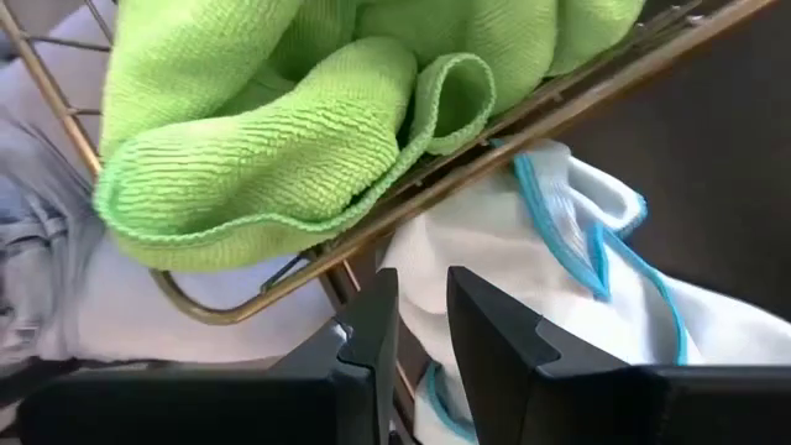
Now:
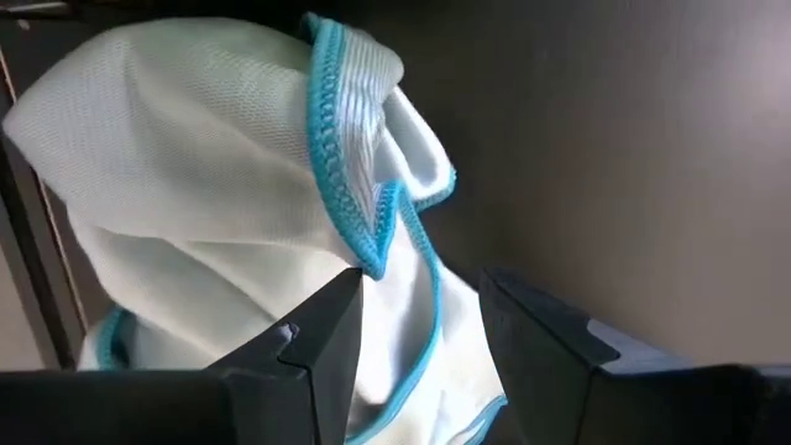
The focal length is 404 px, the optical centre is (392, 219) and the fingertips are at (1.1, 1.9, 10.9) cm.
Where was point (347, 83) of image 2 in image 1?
[546, 189]
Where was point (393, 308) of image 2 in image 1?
[633, 320]
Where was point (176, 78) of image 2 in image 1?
[451, 222]
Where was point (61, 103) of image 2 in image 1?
[400, 252]
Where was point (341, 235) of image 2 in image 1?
[573, 276]
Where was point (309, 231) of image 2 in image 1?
[545, 281]
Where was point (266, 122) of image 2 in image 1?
[506, 226]
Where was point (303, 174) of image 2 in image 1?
[532, 247]
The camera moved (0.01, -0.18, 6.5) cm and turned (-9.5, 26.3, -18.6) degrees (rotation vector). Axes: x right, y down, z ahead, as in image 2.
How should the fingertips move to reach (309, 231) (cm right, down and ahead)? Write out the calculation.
In image 1: (545, 281)
Lens distortion: small
With the camera's turn undone = (545, 281) rotated by (9.5, -26.3, 18.6) degrees = (340, 225)
Parallax in x = 340 − 309 = 31 px
Pixels from centre = 340 − 392 = -52 px
Depth = (focal length × move right − pixels from centre × move ahead) ÷ parallax = (404 × 0.01 − (-52) × 6.5) ÷ 31 = (4.04 − (-338)) ÷ 31 = 342.04 ÷ 31 = 11.0 cm
Right of the camera = (x − centre x) × depth ÷ focal length = (309 − 392) × 11.0 ÷ 404 = -2.3 cm
Down from the camera = (y − centre y) × depth ÷ focal length = (231 − 219) × 11.0 ÷ 404 = 0.3 cm
Offset = (right, down, depth) − fingertips = (-2.3, 0.3, 11.0) − (1.1, 1.9, 10.9) = (-3.4, -1.6, 0.1) cm
Between the fingers? maybe
